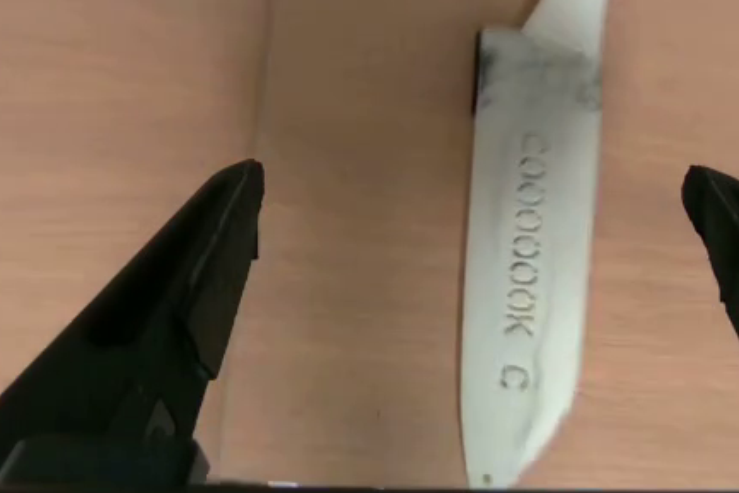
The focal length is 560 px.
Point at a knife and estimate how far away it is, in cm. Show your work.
Pixel: (538, 81)
Edge pixels: (471, 180), (595, 192)
Span in pixels = √((595 - 471)² + (192 - 180)²) = 125 px
True span ≈ 4.4 cm
Depth = focal length × true span / span in pixels = 560 × 4.4 / 125 = 19.7 cm
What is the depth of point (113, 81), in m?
0.19
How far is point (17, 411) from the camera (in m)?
0.06
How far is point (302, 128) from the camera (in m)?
0.20
